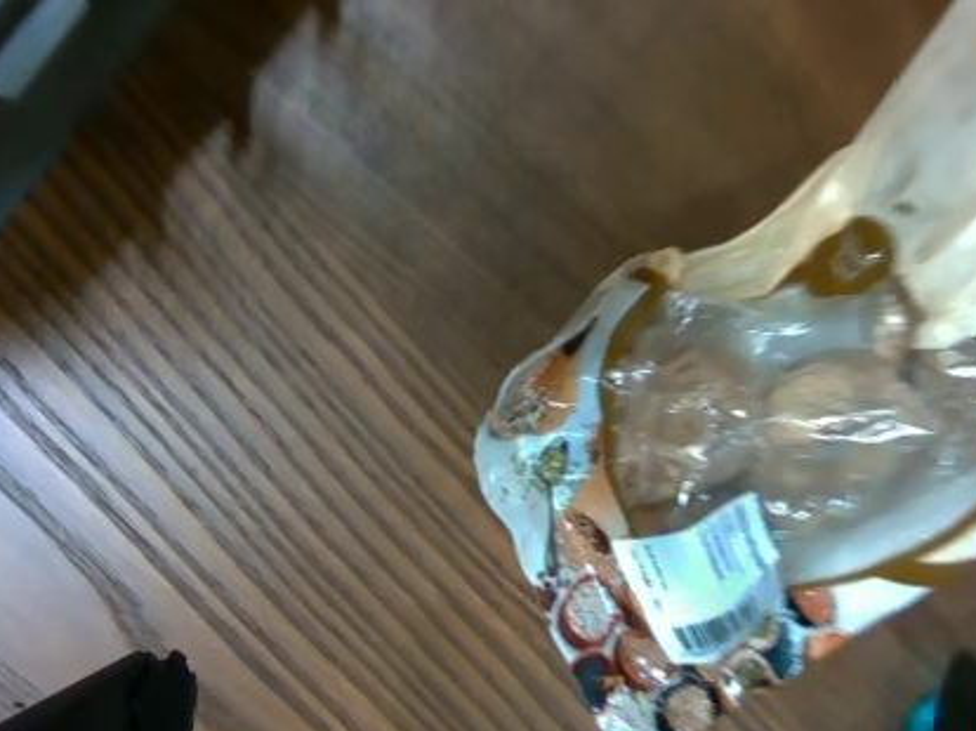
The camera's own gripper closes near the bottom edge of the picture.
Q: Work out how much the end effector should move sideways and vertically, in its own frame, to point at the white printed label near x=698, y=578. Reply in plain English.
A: In the gripper frame, pointing the fingers straight at the white printed label near x=698, y=578 calls for a shift of 3.6 cm right and 4.7 cm down.
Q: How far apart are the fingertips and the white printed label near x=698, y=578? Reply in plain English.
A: The Euclidean distance from the gripper fingertips to the white printed label near x=698, y=578 is 10.4 cm.
